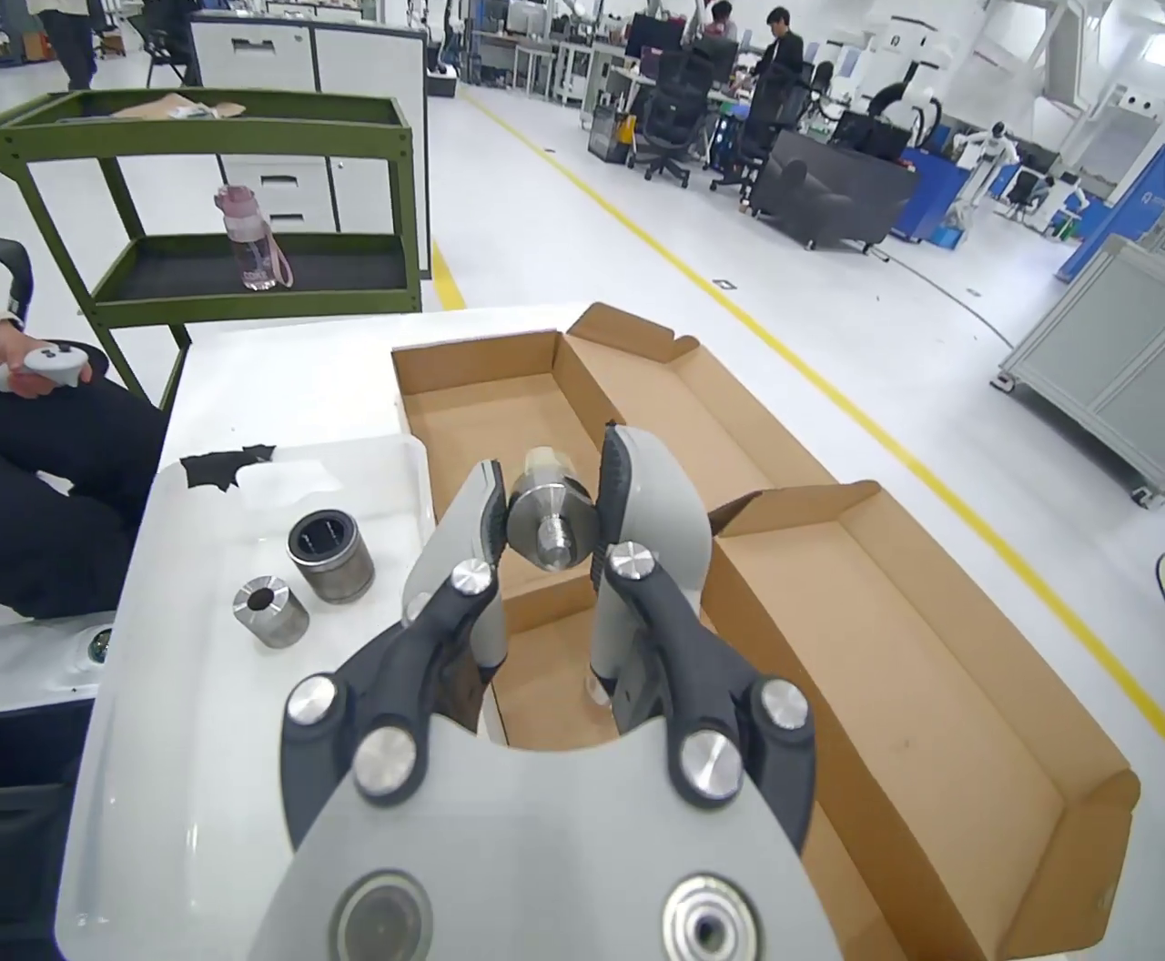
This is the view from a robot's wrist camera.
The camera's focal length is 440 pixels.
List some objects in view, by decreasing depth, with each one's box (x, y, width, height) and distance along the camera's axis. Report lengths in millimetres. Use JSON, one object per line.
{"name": "black office chair", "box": [1007, 170, 33, 50], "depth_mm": 3964}
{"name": "black office chair", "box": [631, 52, 82, 136], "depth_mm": 3424}
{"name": "black office chair", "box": [709, 70, 88, 129], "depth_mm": 3050}
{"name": "black office chair", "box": [798, 61, 37, 59], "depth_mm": 2852}
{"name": "white cabinet", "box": [191, 11, 240, 266], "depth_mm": 1328}
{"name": "pink water bottle", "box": [215, 185, 76, 106], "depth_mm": 958}
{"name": "green utility cart", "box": [0, 89, 420, 318], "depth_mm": 924}
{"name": "metal cylinder", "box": [288, 510, 86, 93], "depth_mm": 359}
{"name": "black tape piece", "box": [180, 445, 96, 47], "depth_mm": 331}
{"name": "brown cardboard box", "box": [494, 579, 413, 382], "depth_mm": 329}
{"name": "metal cylinder", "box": [233, 575, 76, 74], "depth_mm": 319}
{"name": "brown cardboard box", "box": [393, 305, 746, 656], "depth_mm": 264}
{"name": "white plastic tray", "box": [56, 435, 378, 526], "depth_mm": 239}

